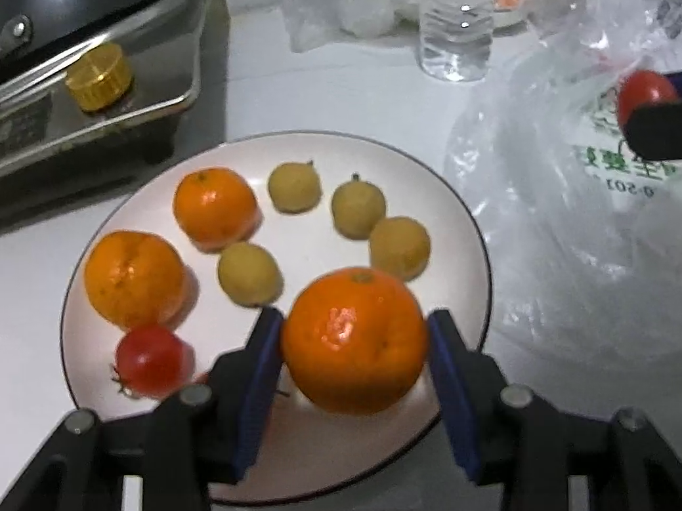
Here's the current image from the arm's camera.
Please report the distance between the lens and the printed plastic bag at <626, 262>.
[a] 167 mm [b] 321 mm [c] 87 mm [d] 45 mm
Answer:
a
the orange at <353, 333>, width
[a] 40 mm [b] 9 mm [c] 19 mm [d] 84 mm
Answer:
a
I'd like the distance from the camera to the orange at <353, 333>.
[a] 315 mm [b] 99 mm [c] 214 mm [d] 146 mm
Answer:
b
